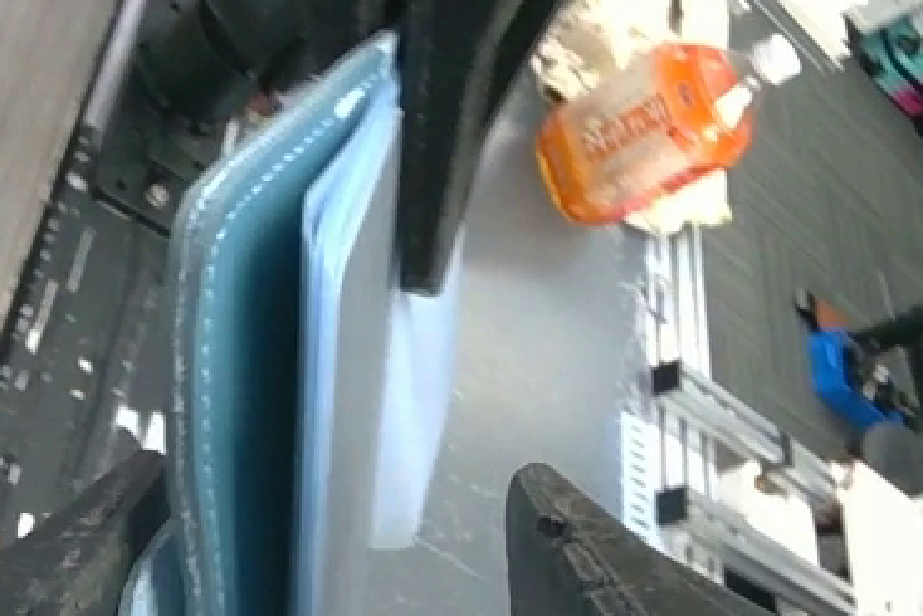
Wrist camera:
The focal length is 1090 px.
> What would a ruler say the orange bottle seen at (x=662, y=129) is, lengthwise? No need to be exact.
Based on the photo, the length of the orange bottle seen at (x=662, y=129) is estimated at 20 cm.
